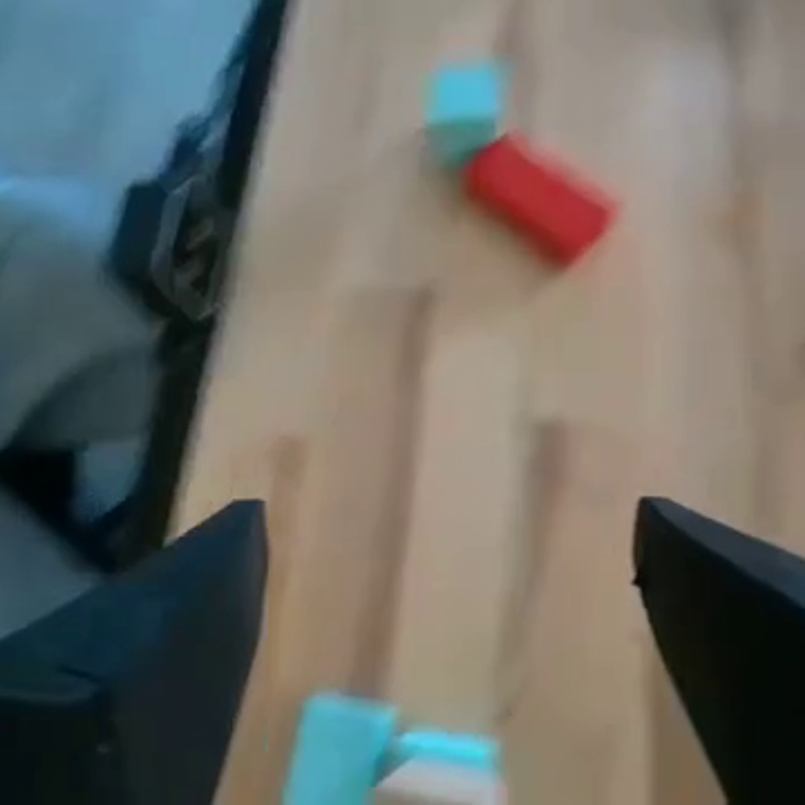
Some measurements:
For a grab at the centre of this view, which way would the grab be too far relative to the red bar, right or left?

left

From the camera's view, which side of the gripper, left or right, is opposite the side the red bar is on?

left

